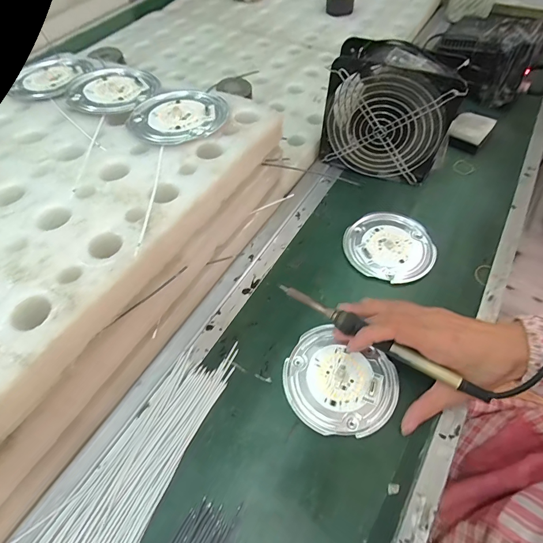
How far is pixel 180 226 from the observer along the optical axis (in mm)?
292

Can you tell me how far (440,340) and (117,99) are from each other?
420 millimetres

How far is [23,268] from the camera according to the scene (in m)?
0.254

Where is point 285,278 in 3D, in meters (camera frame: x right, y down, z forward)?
(0.016, 0.008, 0.398)

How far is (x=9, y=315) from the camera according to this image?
232 millimetres

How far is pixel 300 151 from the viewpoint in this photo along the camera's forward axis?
0.481 m

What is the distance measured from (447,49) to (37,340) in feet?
2.316

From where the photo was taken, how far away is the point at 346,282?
0.394 meters

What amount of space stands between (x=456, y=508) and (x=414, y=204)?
0.356m

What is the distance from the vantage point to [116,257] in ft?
0.849

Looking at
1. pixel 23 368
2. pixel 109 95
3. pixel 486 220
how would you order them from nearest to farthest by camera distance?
pixel 23 368
pixel 109 95
pixel 486 220

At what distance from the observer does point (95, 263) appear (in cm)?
25.8

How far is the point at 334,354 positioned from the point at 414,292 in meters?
0.122

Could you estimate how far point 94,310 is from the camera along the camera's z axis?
0.788ft

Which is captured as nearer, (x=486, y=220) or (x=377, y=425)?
(x=377, y=425)

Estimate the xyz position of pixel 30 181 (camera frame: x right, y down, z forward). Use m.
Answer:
(-0.225, -0.084, 0.317)

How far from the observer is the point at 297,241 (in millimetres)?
432

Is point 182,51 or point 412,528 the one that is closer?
point 412,528

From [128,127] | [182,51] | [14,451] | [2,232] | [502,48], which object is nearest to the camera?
[14,451]

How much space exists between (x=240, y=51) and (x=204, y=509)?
29.83 inches

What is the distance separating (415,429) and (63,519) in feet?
0.978

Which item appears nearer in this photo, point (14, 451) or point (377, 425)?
point (14, 451)

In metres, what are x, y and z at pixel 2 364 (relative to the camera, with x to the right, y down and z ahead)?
(-0.168, 0.058, 0.212)
